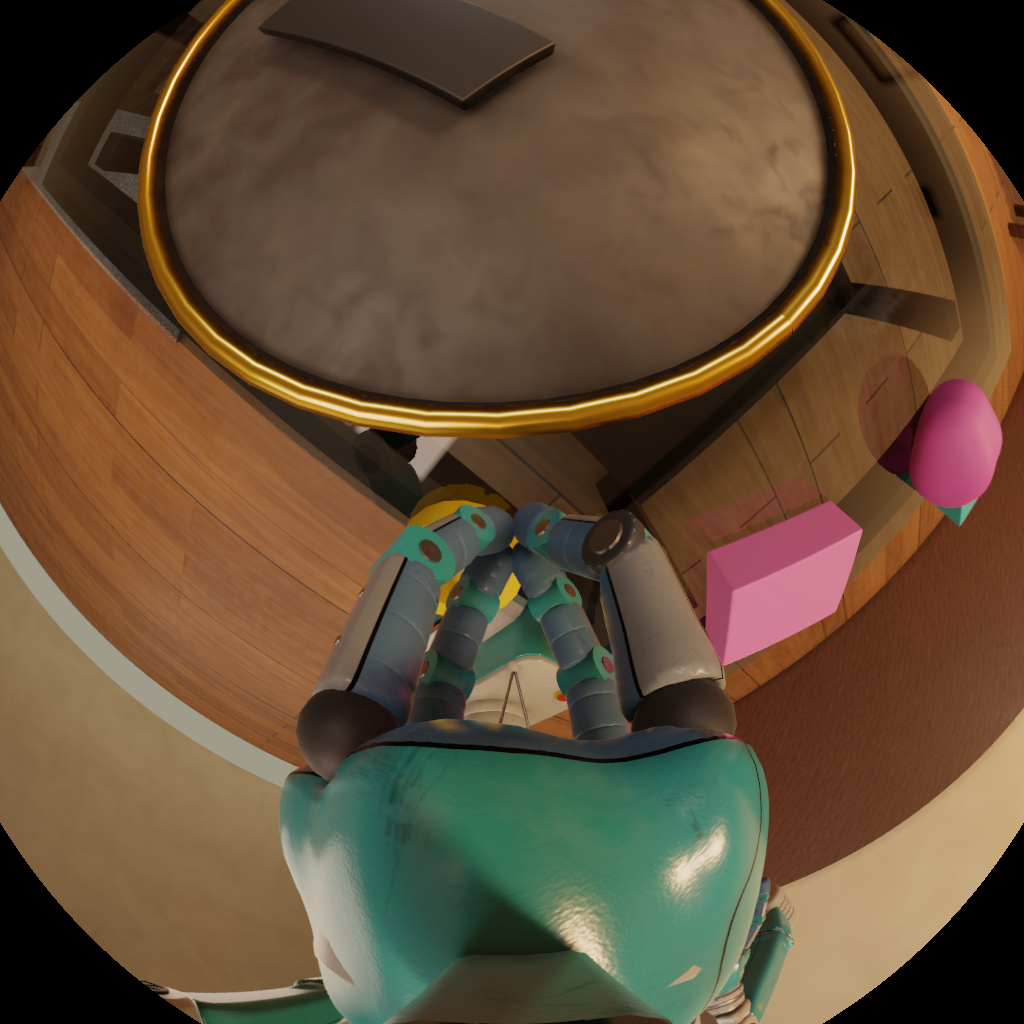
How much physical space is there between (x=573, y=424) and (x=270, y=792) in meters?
4.460

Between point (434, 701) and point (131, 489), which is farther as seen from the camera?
point (131, 489)

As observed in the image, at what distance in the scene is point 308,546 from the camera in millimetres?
788

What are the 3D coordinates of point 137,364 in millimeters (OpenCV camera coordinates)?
(-947, -373, 499)

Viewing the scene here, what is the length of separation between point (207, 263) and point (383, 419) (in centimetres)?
15.7

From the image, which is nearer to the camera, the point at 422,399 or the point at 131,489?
the point at 422,399

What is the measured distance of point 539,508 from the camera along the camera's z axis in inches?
4.38

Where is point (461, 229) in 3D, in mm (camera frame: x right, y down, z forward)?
(-23, -130, 130)

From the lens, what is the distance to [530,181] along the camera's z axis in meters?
0.117

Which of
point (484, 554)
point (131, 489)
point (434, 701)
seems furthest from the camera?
point (131, 489)

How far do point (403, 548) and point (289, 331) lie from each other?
0.528 feet

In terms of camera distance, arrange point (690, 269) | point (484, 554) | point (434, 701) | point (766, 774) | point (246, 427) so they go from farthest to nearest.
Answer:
point (766, 774) > point (246, 427) > point (690, 269) > point (484, 554) > point (434, 701)

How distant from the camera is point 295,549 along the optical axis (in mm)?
793

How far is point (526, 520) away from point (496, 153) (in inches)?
6.63

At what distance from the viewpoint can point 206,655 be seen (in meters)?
1.107

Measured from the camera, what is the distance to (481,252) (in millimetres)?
136

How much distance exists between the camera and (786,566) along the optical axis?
0.196 metres

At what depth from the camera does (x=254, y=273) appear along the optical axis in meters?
0.129

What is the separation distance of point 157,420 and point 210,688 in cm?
154.7

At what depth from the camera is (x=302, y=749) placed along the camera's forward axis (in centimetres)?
3.6

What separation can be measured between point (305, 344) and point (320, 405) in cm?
3.8

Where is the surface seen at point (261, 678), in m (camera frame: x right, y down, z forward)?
(-1.057, 0.702, 1.153)
